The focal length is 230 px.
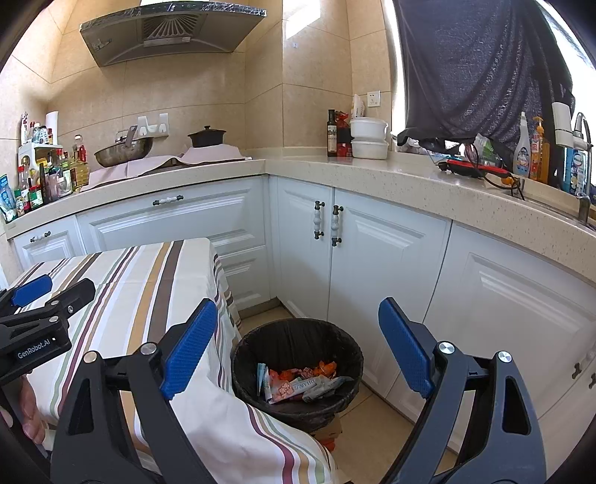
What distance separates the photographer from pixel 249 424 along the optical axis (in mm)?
177

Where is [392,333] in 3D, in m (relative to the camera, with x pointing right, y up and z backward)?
(0.046, -0.046, -0.100)

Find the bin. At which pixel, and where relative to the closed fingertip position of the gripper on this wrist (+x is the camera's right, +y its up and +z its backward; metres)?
(298, 337), offset (-0.001, -0.204, -0.406)

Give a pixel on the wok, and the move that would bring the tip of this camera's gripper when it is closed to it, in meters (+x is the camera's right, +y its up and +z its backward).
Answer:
[123, 151], offset (-0.729, 0.406, -0.566)

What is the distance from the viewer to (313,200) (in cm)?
71.0

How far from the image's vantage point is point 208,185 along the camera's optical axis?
797mm

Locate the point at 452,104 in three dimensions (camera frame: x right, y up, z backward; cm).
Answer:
(66.4, 59.1, -69.8)

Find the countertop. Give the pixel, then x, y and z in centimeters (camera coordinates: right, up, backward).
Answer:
(373, 179), at (15.9, 13.1, -46.2)

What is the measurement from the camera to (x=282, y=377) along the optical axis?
488mm

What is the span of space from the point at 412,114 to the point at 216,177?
957 millimetres

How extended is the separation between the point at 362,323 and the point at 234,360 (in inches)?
15.37

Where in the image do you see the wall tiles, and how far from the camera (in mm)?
(194,86), 1034 mm

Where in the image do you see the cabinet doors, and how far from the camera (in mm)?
(384, 253), 520 mm

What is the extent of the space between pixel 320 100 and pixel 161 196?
854mm

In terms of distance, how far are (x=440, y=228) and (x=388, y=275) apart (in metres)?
0.18

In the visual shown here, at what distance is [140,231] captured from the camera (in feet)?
2.30

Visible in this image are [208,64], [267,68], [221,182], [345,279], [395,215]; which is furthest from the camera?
[208,64]

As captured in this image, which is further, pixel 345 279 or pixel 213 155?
pixel 213 155

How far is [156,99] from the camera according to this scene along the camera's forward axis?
94.1cm

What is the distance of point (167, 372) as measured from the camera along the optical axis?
0.212ft

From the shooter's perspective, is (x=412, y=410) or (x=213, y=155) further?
(x=213, y=155)

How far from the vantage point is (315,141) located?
1.06 m
